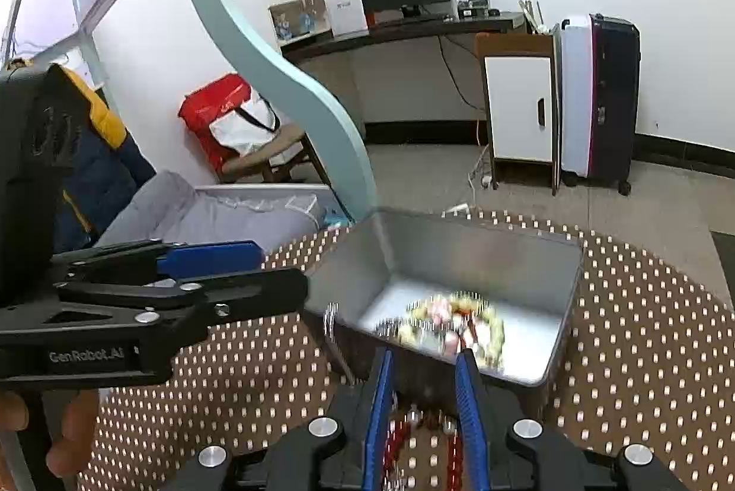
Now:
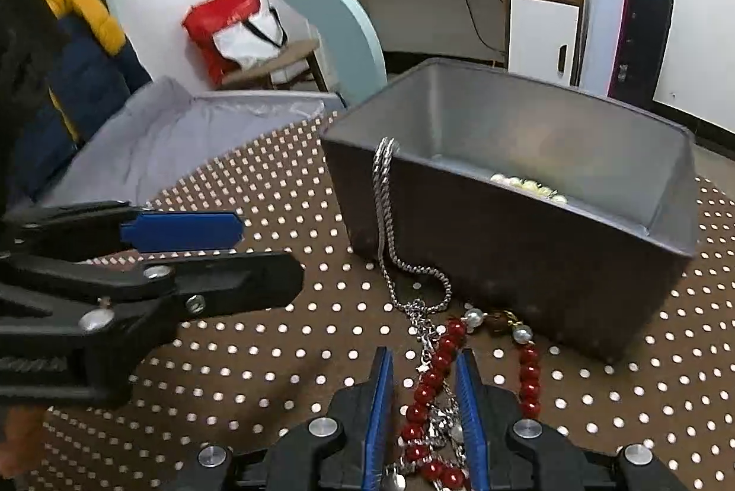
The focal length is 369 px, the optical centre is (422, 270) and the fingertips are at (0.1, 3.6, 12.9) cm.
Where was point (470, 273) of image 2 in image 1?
[415, 379]
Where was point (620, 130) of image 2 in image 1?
[534, 249]
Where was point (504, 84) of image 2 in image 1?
[436, 226]
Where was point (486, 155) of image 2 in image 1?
[434, 272]
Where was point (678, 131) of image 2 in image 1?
[576, 247]
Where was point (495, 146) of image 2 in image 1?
[440, 266]
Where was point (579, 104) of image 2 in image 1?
[499, 234]
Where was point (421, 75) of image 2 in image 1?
[369, 226]
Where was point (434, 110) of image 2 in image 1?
[384, 247]
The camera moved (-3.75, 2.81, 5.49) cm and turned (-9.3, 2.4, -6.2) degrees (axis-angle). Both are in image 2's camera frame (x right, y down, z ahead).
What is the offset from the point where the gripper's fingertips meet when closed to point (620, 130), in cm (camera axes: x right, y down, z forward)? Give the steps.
In image 1: (534, 249)
Lens distortion: too large to triangulate
Depth by eye ≈ 14.9 cm
Right of the camera ≈ 9.5 cm
Down from the camera ≈ -6.7 cm
From the fingertips = (right, down, depth) − fingertips = (9.5, -6.7, 14.9) − (0.1, 3.6, 12.9) = (9.4, -10.3, 2.0) cm
If I closed now, would that point be between the fingertips? no
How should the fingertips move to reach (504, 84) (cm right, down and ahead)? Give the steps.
In image 1: (436, 226)
Lens distortion: too large to triangulate
Depth by eye ≈ 16.7 cm
Right of the camera ≈ 4.2 cm
Down from the camera ≈ -9.5 cm
From the fingertips = (right, down, depth) − fingertips = (4.2, -9.5, 16.7) − (0.1, 3.6, 12.9) = (4.1, -13.1, 3.8) cm
If I closed now, would that point be between the fingertips? no
